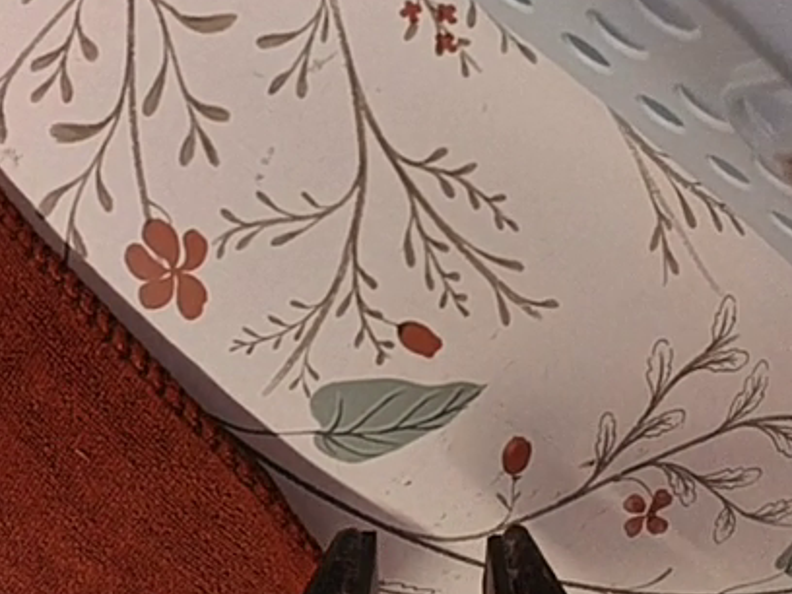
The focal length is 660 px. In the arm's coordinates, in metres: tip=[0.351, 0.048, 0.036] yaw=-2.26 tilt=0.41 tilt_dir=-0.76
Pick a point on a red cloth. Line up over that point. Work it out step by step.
Red cloth: at (24, 511)
Where the gripper would land: (425, 478)
Error right in the picture ~ -0.089 m
Error up in the picture ~ -0.012 m
Picture right, in the arm's axes = (cos(yaw), sin(yaw)) = (cos(-2.26), sin(-2.26)) = (-0.636, -0.772)
Picture up, in the arm's axes = (-sin(yaw), cos(yaw)) = (0.772, -0.636)
Move = error right * picture right + error up * picture up = -0.089 * (-0.636, -0.772) + (-0.012) * (0.772, -0.636) = (0.047, 0.076) m
New position = tip + move = (0.351, 0.048) + (0.047, 0.076) = (0.398, 0.124) m
Length of the move = sqrt(0.047**2 + 0.076**2) = 0.089 m
Lined up before the move (within 0.02 m)? 0.089 >= 0.02, so no
